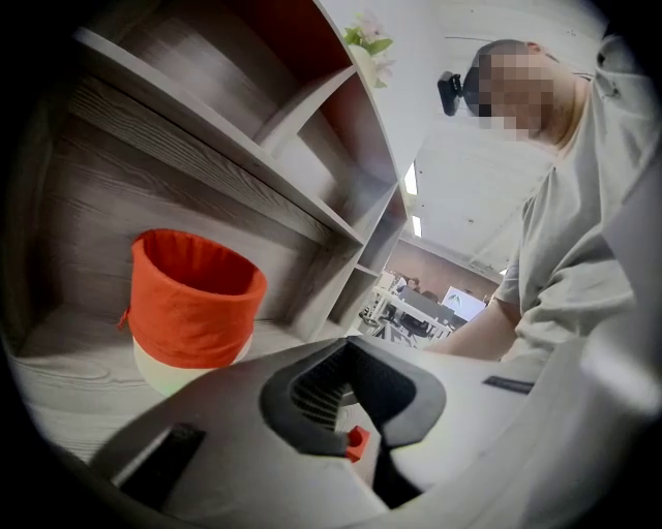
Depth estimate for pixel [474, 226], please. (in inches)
104.4in
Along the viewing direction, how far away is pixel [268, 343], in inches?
13.6in
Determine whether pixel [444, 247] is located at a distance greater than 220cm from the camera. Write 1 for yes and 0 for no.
1
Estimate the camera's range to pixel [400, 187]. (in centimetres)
43.4cm
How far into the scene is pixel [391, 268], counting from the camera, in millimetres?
4870mm
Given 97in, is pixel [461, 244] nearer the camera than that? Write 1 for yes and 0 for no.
0
